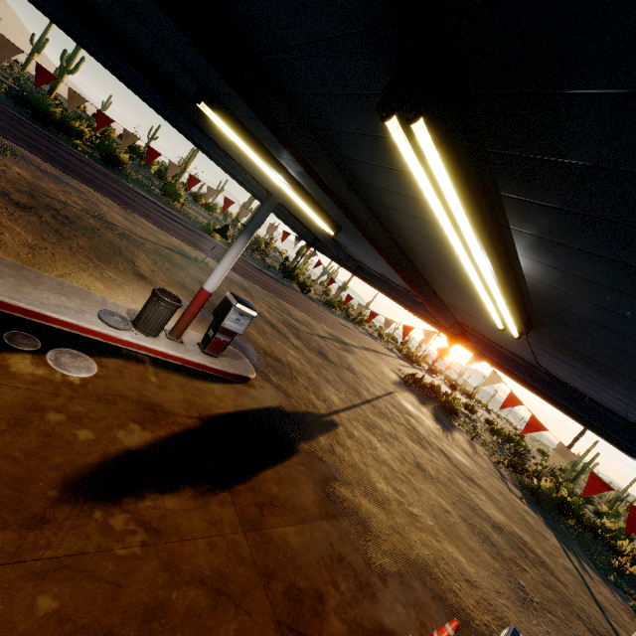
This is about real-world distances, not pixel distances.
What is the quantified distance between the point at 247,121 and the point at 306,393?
8302 millimetres

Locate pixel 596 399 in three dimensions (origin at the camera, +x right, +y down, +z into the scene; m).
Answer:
(3.82, 1.12, 4.36)

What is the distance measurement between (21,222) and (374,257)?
27.0 ft

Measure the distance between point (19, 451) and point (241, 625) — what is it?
2916mm

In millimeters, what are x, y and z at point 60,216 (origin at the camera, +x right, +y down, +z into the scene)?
(-7355, -2905, 9070)

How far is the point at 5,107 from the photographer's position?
53.9 feet

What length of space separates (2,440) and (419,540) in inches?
309

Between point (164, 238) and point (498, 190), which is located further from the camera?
point (164, 238)

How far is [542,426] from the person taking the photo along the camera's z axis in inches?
203

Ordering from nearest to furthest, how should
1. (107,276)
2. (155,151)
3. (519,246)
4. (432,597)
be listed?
(519,246) → (432,597) → (155,151) → (107,276)

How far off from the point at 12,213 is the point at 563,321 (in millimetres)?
10792

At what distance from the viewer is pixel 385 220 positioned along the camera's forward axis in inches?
146

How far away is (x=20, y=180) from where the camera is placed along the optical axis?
9.33 m

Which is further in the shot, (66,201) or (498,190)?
(66,201)

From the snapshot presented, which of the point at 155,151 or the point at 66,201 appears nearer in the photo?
the point at 155,151

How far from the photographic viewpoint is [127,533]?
331cm

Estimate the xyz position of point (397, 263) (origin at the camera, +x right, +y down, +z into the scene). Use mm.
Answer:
(1120, -758, 4453)

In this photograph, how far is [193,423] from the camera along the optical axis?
18.0ft

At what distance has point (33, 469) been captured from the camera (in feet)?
10.6

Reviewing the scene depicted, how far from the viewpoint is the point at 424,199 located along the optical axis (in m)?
2.53

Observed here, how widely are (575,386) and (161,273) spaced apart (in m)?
11.2

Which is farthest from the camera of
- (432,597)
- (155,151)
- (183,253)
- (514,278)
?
(183,253)

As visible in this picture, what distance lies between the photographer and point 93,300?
6.39m
